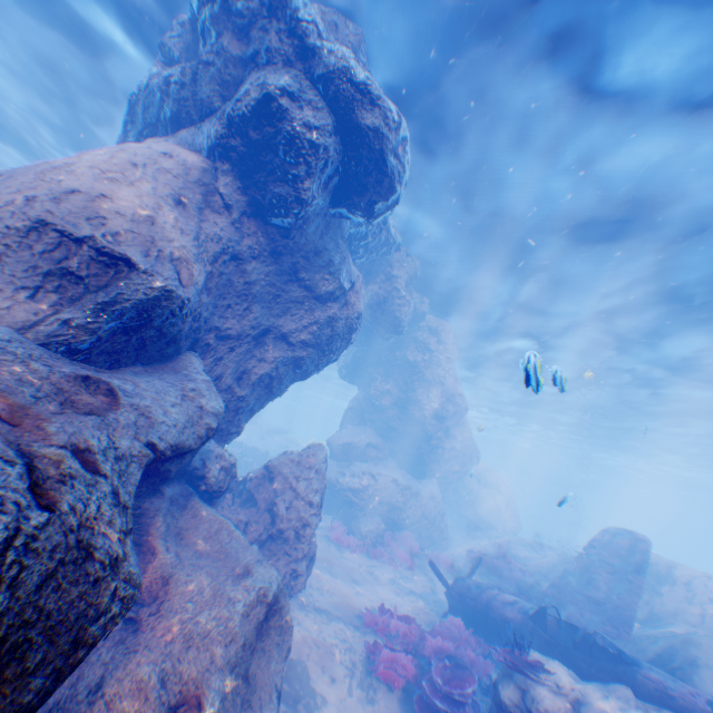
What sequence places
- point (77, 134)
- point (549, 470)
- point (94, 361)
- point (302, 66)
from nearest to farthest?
point (94, 361)
point (302, 66)
point (77, 134)
point (549, 470)

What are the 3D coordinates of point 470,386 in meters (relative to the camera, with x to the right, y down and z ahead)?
(10.46, 2.70, 32.66)

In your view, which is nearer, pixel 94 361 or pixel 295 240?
pixel 94 361

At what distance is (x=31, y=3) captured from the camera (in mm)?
10188

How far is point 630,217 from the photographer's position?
11.1 metres

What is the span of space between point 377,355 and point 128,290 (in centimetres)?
1760

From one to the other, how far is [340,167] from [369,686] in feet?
36.4

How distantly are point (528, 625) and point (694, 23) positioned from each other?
1394 centimetres

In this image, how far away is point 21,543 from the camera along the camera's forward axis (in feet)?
5.37

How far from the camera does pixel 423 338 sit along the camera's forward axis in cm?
2047

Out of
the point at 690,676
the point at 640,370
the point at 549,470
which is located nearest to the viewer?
the point at 690,676

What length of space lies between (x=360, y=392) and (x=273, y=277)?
15.4 m

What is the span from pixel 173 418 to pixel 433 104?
396 inches

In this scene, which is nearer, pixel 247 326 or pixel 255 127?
pixel 255 127

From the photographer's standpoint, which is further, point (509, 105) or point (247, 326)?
point (509, 105)

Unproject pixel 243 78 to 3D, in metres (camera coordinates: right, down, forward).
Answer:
(-2.18, -5.37, 6.89)

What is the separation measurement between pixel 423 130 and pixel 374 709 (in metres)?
14.1

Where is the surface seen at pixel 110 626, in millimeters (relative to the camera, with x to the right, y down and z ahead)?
(-1498, 1647, 2174)

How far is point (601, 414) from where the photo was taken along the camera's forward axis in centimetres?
2969

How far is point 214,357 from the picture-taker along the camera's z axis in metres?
7.42

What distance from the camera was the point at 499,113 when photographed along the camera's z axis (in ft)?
30.5

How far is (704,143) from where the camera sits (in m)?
8.56

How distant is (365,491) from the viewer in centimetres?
1794
